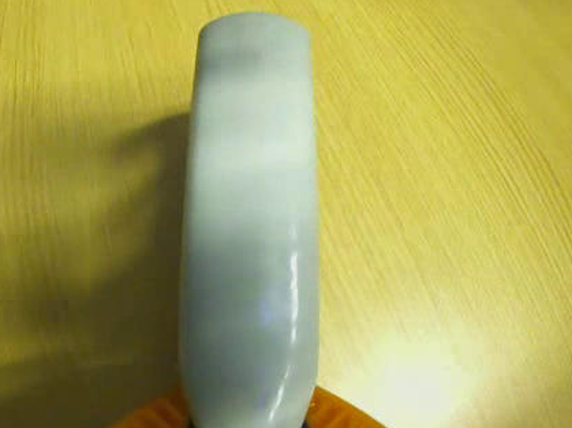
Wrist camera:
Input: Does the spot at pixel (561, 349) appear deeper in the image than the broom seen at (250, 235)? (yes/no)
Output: yes
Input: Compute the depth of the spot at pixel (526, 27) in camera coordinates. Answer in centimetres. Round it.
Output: 25
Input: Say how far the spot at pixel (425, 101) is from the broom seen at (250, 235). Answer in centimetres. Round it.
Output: 16
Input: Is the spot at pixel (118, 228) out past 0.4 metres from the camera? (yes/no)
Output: no
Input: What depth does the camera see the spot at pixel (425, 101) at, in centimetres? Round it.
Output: 22
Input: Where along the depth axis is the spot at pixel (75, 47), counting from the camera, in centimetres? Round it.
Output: 20
